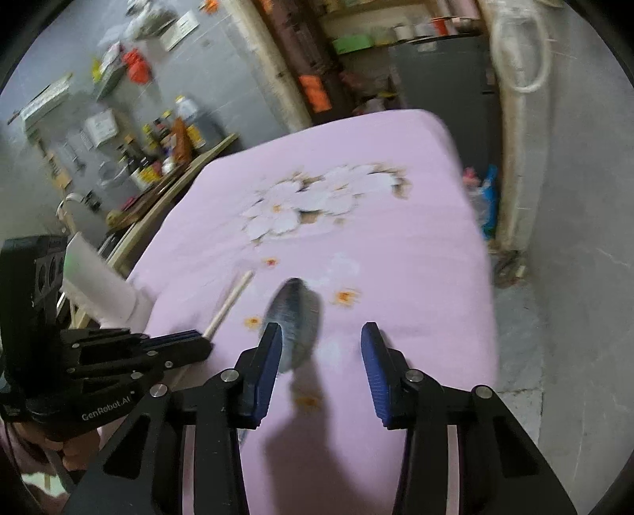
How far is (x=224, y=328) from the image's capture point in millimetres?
169

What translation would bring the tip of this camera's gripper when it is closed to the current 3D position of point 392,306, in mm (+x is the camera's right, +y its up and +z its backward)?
(40, 15, -3)

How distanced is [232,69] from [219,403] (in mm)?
888

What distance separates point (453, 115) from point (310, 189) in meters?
0.991

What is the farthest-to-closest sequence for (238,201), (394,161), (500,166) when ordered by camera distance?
(500,166)
(238,201)
(394,161)

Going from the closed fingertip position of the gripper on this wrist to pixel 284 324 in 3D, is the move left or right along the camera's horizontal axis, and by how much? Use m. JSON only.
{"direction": "left", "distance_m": 0.020}

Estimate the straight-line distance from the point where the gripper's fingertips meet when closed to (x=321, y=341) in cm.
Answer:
0.7

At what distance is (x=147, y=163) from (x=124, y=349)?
3.039 feet

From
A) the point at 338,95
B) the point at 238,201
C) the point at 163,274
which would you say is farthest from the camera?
the point at 338,95

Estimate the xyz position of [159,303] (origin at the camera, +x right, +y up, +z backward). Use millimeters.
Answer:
(-180, -41, -230)

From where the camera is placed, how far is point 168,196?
21.79 inches

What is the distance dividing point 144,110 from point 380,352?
4.092ft

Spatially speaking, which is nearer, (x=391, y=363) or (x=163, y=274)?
(x=391, y=363)

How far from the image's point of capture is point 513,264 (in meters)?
0.782

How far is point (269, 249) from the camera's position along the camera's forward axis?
0.690 feet

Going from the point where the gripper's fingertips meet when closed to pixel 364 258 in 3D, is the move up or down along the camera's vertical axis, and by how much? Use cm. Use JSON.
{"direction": "up", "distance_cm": 4.2}

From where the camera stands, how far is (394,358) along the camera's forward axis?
0.090 m

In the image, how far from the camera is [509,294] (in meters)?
0.746

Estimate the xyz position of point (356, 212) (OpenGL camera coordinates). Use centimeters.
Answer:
(3.2, 4.7, -20.2)

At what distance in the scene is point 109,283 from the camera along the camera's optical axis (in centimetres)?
19.1

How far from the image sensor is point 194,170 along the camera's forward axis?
627 millimetres

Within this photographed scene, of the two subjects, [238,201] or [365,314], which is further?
[238,201]

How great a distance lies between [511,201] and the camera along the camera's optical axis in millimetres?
667

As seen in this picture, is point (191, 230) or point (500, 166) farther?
point (500, 166)

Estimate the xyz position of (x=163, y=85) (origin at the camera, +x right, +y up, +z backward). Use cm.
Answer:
(-61.0, 71.5, -60.5)

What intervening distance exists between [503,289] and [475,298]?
3.032 ft

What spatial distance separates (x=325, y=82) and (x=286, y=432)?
1.582 meters
